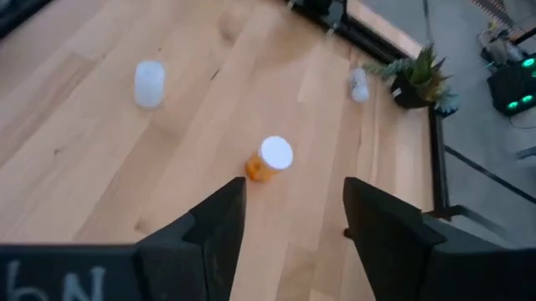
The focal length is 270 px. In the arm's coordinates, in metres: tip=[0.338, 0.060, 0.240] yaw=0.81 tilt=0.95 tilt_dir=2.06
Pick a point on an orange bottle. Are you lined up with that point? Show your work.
Orange bottle: at (270, 160)
Going straight down, the gripper lands at: (185, 265)
Offset right in the picture: about 0.072 m
Offset up in the picture: about 0.117 m
Picture right, in the arm's axes = (cos(yaw), sin(yaw)) = (cos(0.81), sin(0.81)) = (0.689, 0.724)
Picture up, in the arm's axes = (-sin(yaw), cos(yaw)) = (-0.724, 0.689)
Move = offset right * picture right + offset up * picture up = 0.072 * (0.689, 0.724) + 0.117 * (-0.724, 0.689) = (-0.035, 0.133) m
Goal = tip + move = (0.338, 0.060) + (-0.035, 0.133) = (0.303, 0.193) m
Length of the move = sqrt((-0.035)^2 + 0.133^2) = 0.138 m
Lined up (within 0.02 m)? 0.138 >= 0.02, so no
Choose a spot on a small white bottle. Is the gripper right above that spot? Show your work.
Small white bottle: at (149, 79)
Going straight down, the gripper lands at: (185, 265)
Offset right in the picture: about -0.083 m
Offset up in the picture: about 0.189 m
Picture right, in the arm's axes = (cos(yaw), sin(yaw)) = (cos(0.81), sin(0.81)) = (0.689, 0.724)
Picture up, in the arm's axes = (-sin(yaw), cos(yaw)) = (-0.724, 0.689)
Move = offset right * picture right + offset up * picture up = -0.083 * (0.689, 0.724) + 0.189 * (-0.724, 0.689) = (-0.194, 0.070) m
Goal = tip + move = (0.338, 0.060) + (-0.194, 0.070) = (0.144, 0.130) m
Length of the move = sqrt((-0.194)^2 + 0.070^2) = 0.206 m
Lined up (within 0.02 m)? 0.206 >= 0.02, so no
